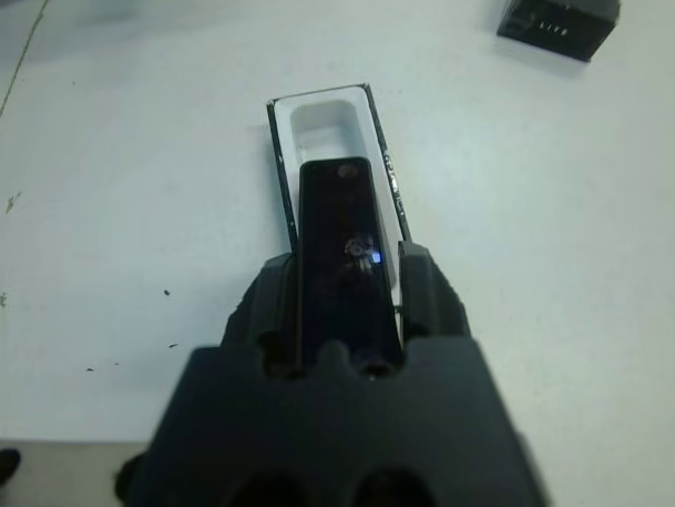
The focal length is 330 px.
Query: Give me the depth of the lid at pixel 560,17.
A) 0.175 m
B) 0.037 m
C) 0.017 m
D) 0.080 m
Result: A
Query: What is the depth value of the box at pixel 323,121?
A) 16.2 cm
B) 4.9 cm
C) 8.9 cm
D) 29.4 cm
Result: A
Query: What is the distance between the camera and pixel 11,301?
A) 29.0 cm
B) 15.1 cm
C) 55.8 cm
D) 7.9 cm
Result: B
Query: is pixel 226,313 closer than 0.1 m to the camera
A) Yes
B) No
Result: B
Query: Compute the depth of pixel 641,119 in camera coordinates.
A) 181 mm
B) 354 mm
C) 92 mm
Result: A
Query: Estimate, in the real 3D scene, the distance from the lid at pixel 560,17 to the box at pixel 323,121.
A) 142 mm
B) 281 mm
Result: A
